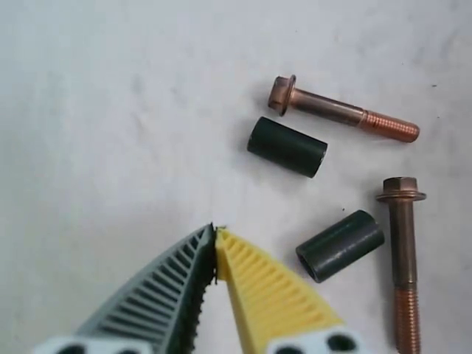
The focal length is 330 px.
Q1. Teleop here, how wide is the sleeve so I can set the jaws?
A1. 17 millimetres

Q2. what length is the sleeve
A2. 35 millimetres

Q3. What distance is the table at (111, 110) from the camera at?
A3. 178 millimetres

